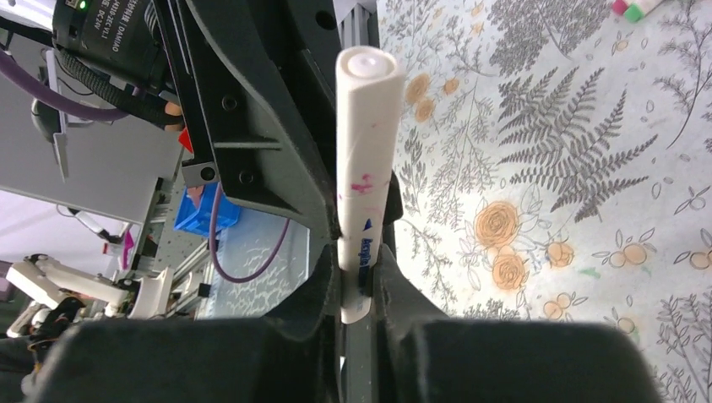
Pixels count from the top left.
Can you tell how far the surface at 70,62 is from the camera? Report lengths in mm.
193
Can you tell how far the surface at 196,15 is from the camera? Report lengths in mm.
116
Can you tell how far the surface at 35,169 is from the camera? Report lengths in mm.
1940
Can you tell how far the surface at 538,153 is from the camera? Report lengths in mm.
290
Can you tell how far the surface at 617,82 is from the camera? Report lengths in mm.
258
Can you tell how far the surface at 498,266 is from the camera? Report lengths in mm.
285
